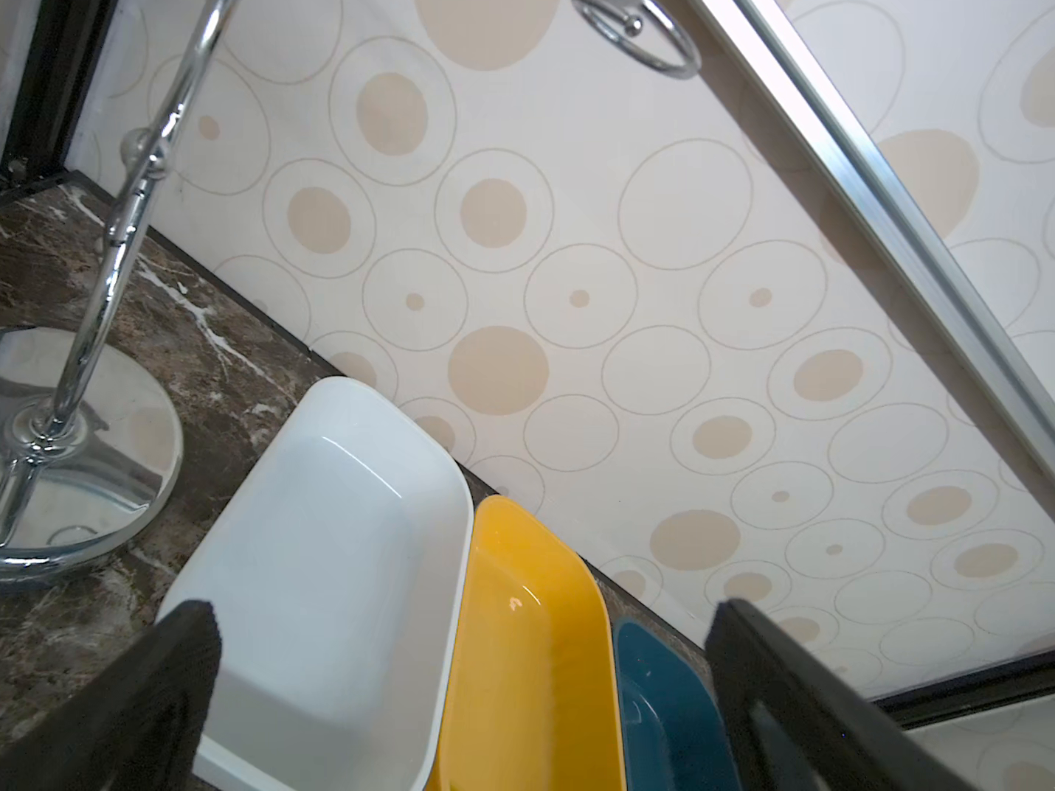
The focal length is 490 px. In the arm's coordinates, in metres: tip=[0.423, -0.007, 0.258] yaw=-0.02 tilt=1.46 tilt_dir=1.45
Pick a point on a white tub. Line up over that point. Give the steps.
White tub: pixel (325, 565)
Going straight down, the gripper lands: below the image
Gap right in the image ≈ 0.084 m
Gap up in the image ≈ 0.162 m
Image right, in the arm's axes = (cos(yaw), sin(yaw)) = (cos(-0.02), sin(-0.02)) = (1.000, -0.020)
Image up, in the arm's axes = (-sin(yaw), cos(yaw)) = (0.020, 1.000)
Move = gap right × image right + gap up × image up = 0.084 × (1.000, -0.020) + 0.162 × (0.020, 1.000) = (0.087, 0.160) m
Target = tip + move = (0.423, -0.007) + (0.087, 0.160) = (0.510, 0.153) m
Length of the move = √(0.087² + 0.160²) = 0.182 m
Lined up to begin with (within 0.02 m)? 0.182 ≥ 0.02, so no
